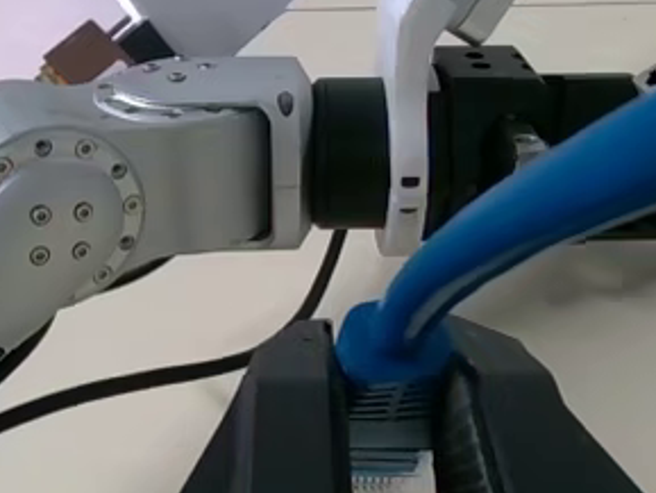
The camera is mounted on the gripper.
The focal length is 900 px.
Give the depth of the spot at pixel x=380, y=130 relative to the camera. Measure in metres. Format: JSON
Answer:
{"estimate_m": 0.254}
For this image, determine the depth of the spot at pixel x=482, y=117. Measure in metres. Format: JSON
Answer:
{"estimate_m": 0.256}
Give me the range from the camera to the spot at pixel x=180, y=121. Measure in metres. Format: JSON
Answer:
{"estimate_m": 0.242}
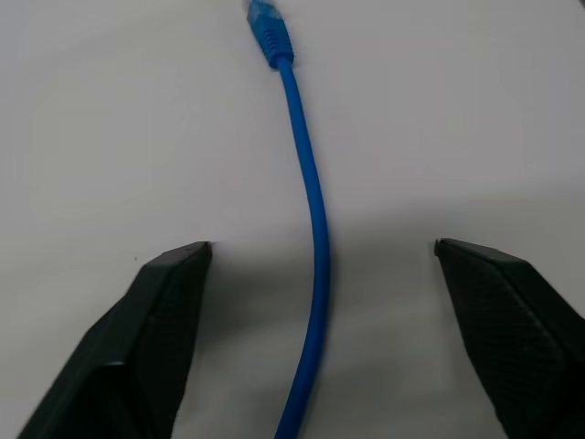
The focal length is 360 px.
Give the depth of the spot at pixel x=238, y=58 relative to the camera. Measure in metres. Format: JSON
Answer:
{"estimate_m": 0.125}
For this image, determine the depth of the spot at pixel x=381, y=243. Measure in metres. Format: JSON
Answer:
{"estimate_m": 0.103}
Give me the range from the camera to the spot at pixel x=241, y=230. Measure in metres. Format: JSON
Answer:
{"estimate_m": 0.103}
